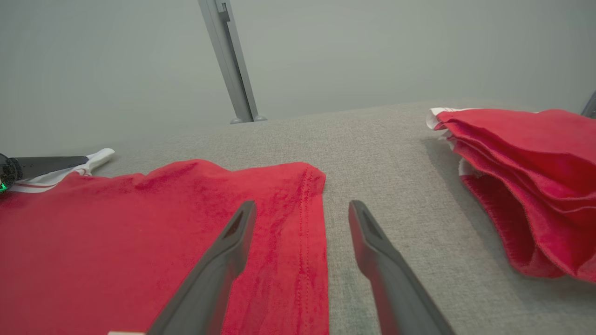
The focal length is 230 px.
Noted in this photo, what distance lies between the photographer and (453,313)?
114 millimetres

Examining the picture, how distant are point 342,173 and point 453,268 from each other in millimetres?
109

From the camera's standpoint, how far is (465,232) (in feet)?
0.482

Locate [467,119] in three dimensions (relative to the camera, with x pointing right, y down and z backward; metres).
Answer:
(0.133, -0.049, -0.173)

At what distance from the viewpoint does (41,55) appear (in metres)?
0.572

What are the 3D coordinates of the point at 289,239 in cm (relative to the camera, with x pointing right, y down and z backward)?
(-0.3, 3.7, -15.3)

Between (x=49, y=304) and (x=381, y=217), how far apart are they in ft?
0.754

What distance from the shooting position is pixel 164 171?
0.686ft

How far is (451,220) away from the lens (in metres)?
0.155

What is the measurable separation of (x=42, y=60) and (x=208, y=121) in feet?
1.489

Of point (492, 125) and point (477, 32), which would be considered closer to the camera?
point (492, 125)

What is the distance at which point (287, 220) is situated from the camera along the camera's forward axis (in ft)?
0.540

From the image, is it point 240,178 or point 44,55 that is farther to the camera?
point 44,55

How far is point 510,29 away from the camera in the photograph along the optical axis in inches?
19.81

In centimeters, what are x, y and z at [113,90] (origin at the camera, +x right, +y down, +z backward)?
(-50.2, -26.1, -63.2)

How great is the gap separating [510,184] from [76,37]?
0.864 m

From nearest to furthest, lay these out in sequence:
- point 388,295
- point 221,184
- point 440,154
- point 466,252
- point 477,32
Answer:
point 388,295 → point 466,252 → point 221,184 → point 440,154 → point 477,32

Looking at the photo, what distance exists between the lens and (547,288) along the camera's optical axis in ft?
0.380

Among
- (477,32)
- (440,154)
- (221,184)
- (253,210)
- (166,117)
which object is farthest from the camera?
(166,117)

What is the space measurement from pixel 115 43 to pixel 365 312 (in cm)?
77.1

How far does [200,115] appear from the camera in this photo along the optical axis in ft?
2.216

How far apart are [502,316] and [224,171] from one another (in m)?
0.206

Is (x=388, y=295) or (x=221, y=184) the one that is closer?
(x=388, y=295)
